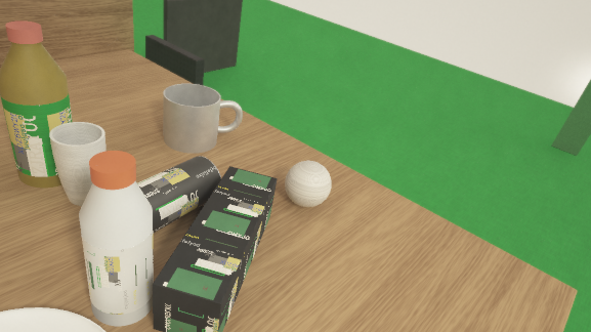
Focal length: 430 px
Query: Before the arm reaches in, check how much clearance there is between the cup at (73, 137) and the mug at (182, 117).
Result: ~12.1 centimeters.
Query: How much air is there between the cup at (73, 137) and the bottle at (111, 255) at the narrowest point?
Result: ~11.1 centimeters.
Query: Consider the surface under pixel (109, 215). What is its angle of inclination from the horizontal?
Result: ~66 deg.
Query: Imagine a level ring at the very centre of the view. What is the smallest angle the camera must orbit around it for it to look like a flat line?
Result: ~31 deg.
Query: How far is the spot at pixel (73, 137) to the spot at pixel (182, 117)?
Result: ~14.4 centimeters.
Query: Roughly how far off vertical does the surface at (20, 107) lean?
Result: ~0 deg.
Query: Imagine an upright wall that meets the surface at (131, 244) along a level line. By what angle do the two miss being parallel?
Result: ~0 deg.
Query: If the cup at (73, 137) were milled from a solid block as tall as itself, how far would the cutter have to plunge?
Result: ~7.6 centimeters.
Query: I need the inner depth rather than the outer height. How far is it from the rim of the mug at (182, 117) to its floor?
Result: ~6.8 centimeters.
